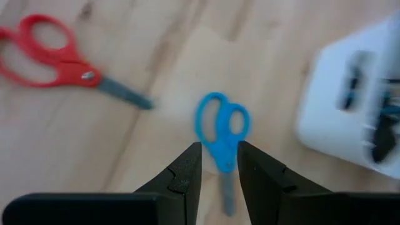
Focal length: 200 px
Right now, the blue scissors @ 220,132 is ninety-one millimetres from the gripper tips.
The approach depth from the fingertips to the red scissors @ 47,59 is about sixty-one millimetres.
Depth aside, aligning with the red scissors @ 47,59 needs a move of one hundred twenty-nine millimetres left and forty-three millimetres up.
